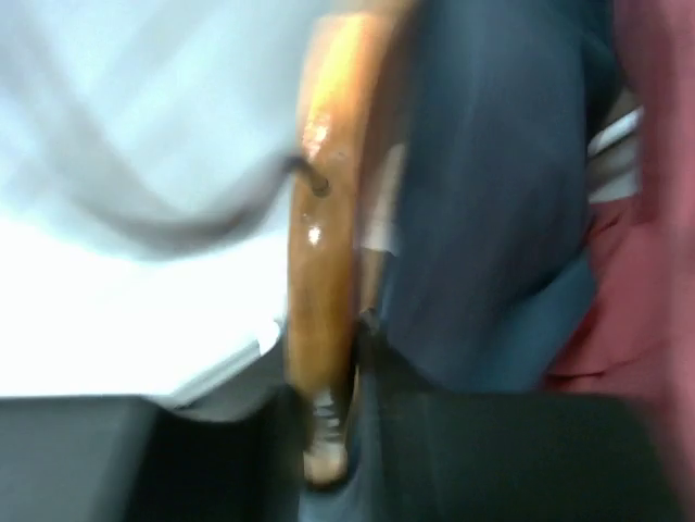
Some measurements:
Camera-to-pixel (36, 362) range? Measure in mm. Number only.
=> 540
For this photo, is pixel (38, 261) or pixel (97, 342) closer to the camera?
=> pixel (38, 261)
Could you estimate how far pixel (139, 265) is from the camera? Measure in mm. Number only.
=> 449
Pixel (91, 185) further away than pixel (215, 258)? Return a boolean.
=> False
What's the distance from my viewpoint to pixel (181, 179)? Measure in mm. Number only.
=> 373
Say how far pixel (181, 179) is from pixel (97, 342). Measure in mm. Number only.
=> 299
